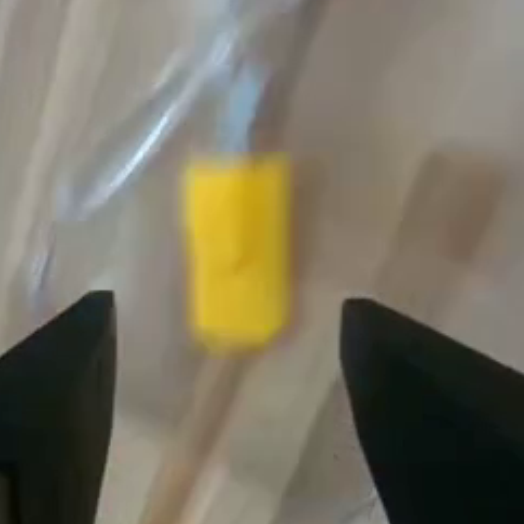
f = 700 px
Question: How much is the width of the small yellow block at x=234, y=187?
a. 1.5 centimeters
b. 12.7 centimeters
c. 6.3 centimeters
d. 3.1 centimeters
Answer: d

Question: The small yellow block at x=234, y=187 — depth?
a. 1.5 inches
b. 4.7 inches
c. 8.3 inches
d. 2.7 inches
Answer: c

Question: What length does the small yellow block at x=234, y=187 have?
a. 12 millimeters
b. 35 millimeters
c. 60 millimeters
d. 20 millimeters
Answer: c

